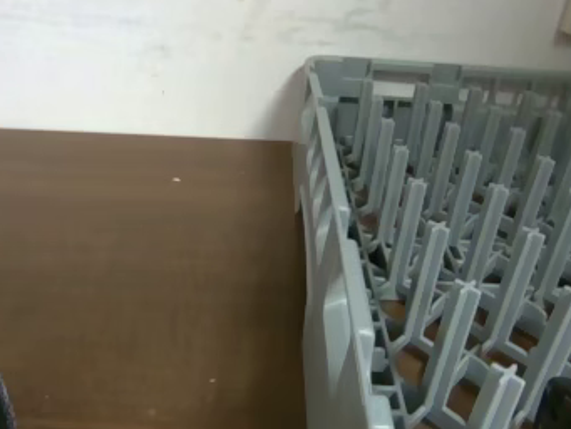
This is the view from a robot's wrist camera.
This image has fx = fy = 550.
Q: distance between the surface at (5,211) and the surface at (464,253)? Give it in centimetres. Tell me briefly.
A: Around 38.4 centimetres, point to point.
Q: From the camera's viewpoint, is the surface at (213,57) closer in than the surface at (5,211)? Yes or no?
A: no
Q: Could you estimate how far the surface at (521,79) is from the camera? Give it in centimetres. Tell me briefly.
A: 58.6 centimetres.
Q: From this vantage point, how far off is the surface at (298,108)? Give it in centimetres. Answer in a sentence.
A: The surface at (298,108) sits about 60.8 centimetres away.
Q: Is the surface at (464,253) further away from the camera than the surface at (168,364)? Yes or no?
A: yes
